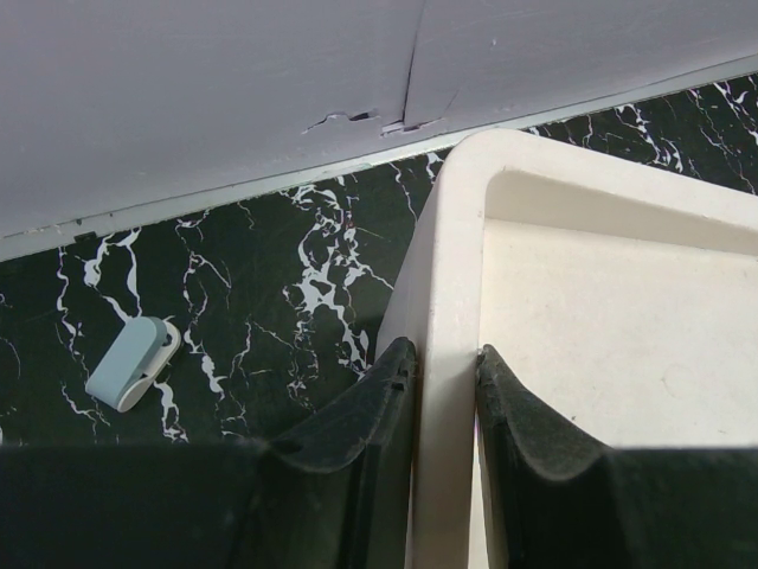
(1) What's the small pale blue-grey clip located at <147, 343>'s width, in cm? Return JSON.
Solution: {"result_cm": 3.6}
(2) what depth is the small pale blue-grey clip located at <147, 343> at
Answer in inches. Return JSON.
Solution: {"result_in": 13.4}
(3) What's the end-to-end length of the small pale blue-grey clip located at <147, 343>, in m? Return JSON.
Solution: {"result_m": 0.064}
